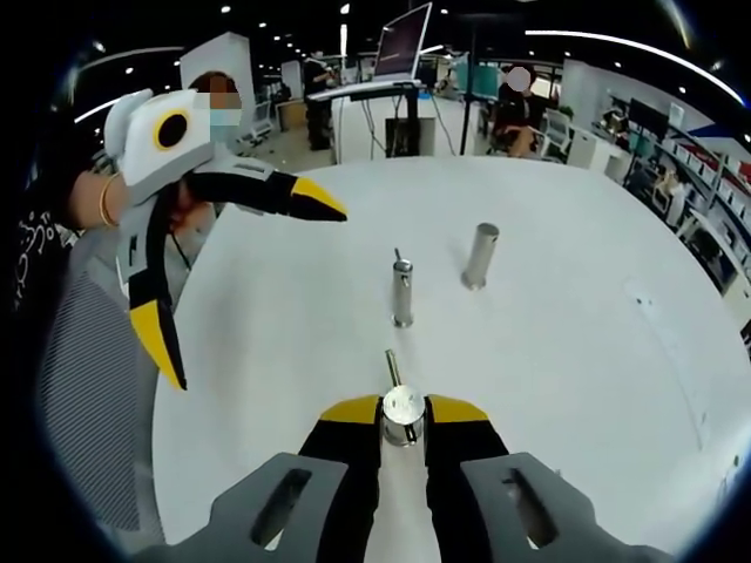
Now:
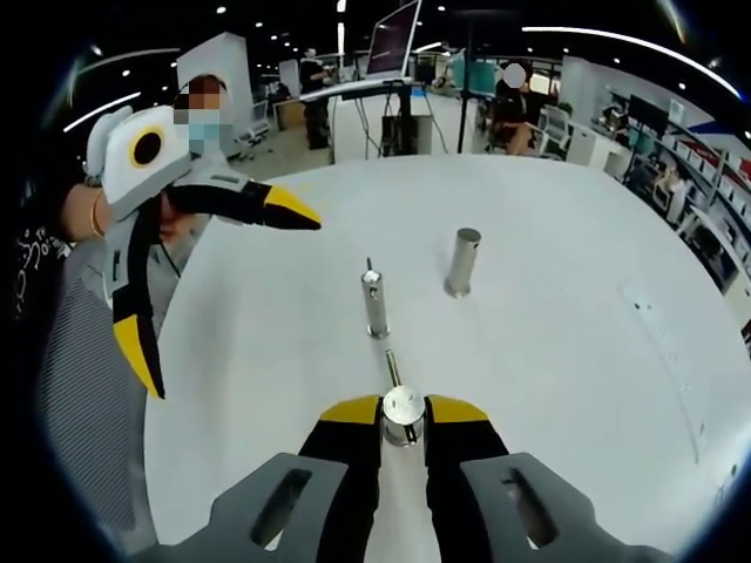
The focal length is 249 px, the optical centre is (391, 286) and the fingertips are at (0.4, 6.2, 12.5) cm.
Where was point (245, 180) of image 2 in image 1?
[270, 169]
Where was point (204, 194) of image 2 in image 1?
[227, 182]
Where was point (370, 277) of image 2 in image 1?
[402, 264]
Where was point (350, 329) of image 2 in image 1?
[368, 322]
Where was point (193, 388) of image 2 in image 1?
[208, 382]
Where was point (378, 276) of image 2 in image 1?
[409, 264]
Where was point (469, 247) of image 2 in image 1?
[488, 241]
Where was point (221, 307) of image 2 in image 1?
[234, 301]
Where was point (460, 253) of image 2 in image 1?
[479, 247]
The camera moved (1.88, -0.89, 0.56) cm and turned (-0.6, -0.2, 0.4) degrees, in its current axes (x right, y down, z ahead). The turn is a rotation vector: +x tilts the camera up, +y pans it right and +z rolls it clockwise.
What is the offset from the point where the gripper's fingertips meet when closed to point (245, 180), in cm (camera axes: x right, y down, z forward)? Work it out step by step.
Match in image 1: (270, 169)
Lens distortion: too large to triangulate
Depth ≈ 15.7 cm
Right of the camera ≈ -11.3 cm
Down from the camera ≈ -8.3 cm
From the fingertips = (right, down, depth) - fingertips = (-11.3, -8.3, 15.7) - (0.4, 6.2, 12.5) = (-11.7, -14.5, 3.2) cm
Would closing now pinch that exact spot? no
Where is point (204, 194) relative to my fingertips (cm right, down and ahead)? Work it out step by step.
Match in image 1: (227, 182)
Lens distortion: too large to triangulate
Depth ≈ 14.0 cm
Right of the camera ≈ -14.2 cm
Down from the camera ≈ -7.0 cm
From the fingertips = (right, down, depth) - fingertips = (-14.2, -7.0, 14.0) - (0.4, 6.2, 12.5) = (-14.6, -13.2, 1.5) cm
Would closing now pinch that exact spot? no
